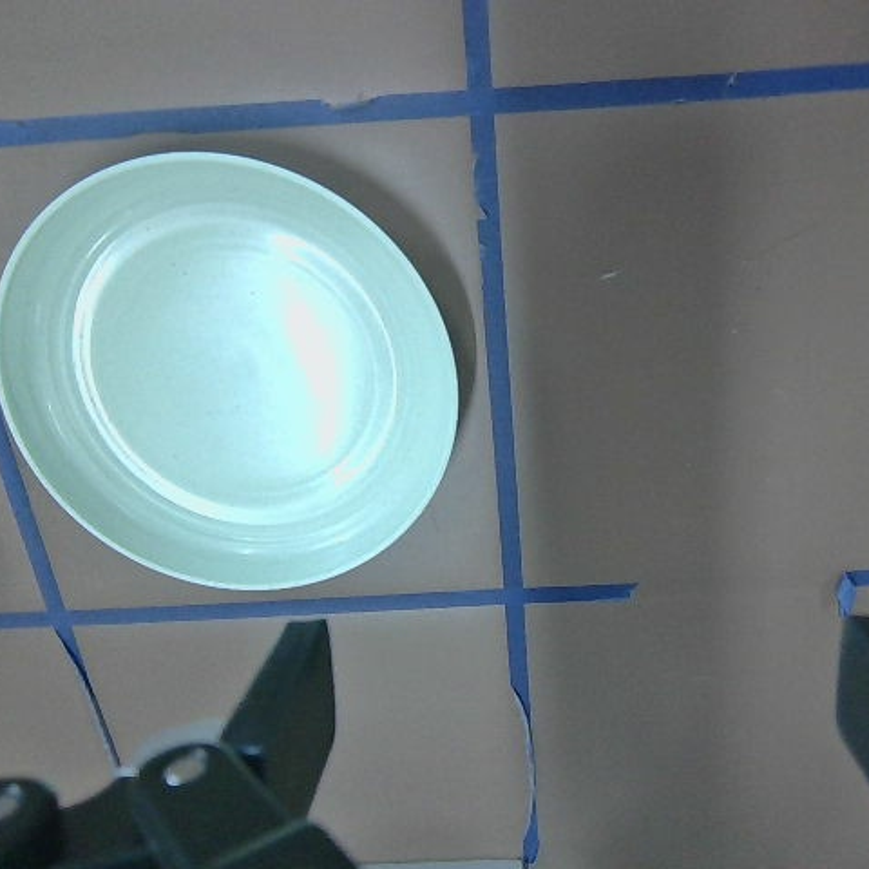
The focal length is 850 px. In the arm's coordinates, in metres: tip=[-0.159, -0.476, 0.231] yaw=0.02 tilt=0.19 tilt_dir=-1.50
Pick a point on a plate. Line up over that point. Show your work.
Plate: at (225, 370)
Spot straight below the gripper: (553, 316)
Gap right in the image: about -0.147 m
Gap up in the image: about -0.019 m
Image right, in the arm's axes = (cos(yaw), sin(yaw)) = (cos(0.02), sin(0.02)) = (1.000, 0.020)
Image up, in the arm's axes = (-sin(yaw), cos(yaw)) = (-0.020, 1.000)
Move = gap right * image right + gap up * image up = -0.147 * (1.000, 0.020) + (-0.019) * (-0.020, 1.000) = (-0.147, -0.022) m
Goal = tip + move = (-0.159, -0.476) + (-0.147, -0.022) = (-0.306, -0.498) m
Distance to move = sqrt((-0.147)^2 + (-0.022)^2) = 0.149 m
Lined up before the move (within 0.02 m)? 0.149 >= 0.02, so no
